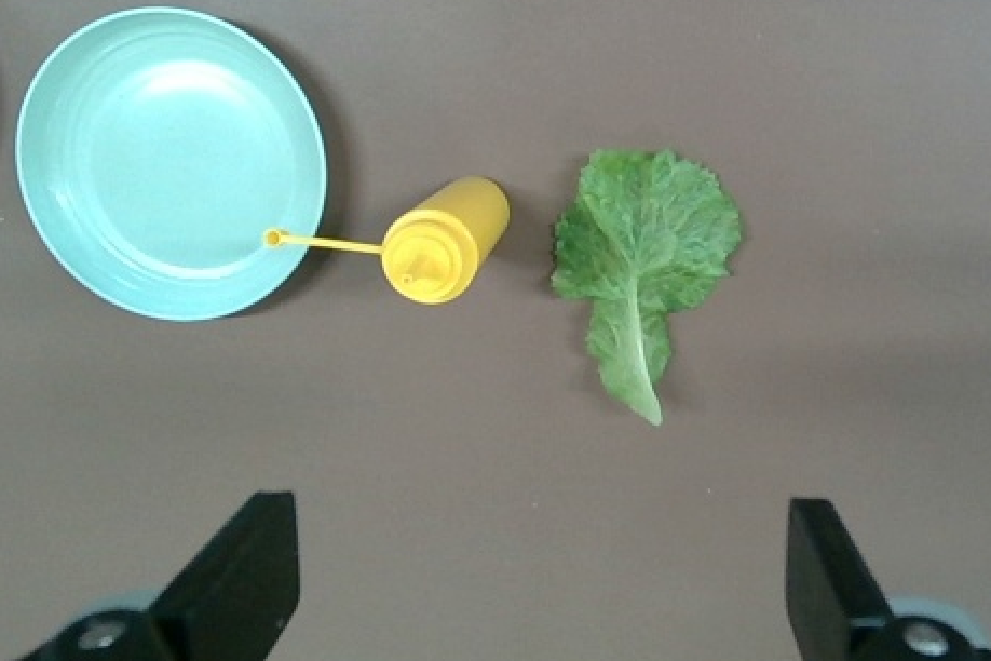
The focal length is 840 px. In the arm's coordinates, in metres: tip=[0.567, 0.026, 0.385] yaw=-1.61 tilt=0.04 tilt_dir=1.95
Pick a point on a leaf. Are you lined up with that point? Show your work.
Leaf: at (650, 232)
Where the gripper would land: (604, 230)
Error right in the picture ≈ 0.030 m
Error up in the picture ≈ -0.002 m
Picture right, in the arm's axes = (cos(yaw), sin(yaw)) = (cos(-1.61), sin(-1.61)) = (-0.039, -0.999)
Picture up, in the arm's axes = (-sin(yaw), cos(yaw)) = (0.999, -0.039)
Move = error right × picture right + error up × picture up = 0.030 × (-0.039, -0.999) + (-0.002) × (0.999, -0.039) = (-0.003, -0.030) m
Goal = tip + move = (0.567, 0.026) + (-0.003, -0.030) = (0.564, -0.004) m
Distance to move = √((-0.003)² + (-0.030)²) = 0.030 m
Lined up (within 0.02 m)? 0.030 ≥ 0.02, so no
